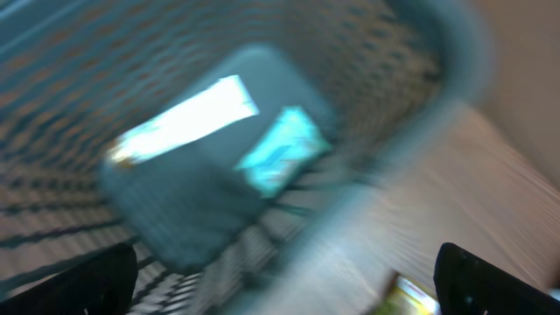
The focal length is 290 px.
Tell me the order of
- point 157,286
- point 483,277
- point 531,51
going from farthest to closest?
point 531,51
point 157,286
point 483,277

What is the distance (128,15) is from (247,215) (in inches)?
11.66

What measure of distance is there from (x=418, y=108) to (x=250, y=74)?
30.4cm

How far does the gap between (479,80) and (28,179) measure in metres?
0.443

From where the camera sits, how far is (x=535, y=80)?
0.446m

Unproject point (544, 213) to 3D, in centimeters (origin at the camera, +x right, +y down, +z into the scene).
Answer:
(48.3, 10.0, 51.6)

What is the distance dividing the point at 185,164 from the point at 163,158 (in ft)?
0.119

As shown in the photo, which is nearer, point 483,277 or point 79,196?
point 483,277

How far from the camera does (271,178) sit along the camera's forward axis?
1.435 ft

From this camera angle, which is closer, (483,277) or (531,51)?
(483,277)

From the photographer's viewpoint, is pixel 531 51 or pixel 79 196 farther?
pixel 531 51

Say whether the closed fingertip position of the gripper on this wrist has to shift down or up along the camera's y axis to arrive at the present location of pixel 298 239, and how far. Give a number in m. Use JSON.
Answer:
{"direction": "down", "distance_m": 0.026}

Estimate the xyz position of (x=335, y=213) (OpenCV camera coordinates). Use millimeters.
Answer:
(39, 40, 206)

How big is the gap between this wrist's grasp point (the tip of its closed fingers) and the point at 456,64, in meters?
0.238

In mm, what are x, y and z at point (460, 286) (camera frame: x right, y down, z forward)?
(47, 34, 74)

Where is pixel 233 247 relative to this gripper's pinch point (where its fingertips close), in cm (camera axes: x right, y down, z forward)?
(-6.6, 9.0, 29.9)

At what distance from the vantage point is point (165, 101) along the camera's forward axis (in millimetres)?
438

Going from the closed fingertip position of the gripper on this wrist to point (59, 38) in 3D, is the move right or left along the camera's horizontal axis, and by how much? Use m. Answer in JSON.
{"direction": "left", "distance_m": 0.199}

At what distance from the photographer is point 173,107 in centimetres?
45.2

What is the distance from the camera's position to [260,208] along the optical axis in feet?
1.433

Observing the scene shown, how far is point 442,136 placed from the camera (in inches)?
20.74

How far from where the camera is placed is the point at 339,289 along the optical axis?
1.504ft

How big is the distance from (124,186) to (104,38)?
22.7 cm

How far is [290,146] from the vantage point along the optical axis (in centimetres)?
44.5

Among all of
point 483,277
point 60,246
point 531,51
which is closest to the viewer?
point 483,277

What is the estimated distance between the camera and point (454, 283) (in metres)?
0.076

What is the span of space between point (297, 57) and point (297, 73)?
0.099 feet
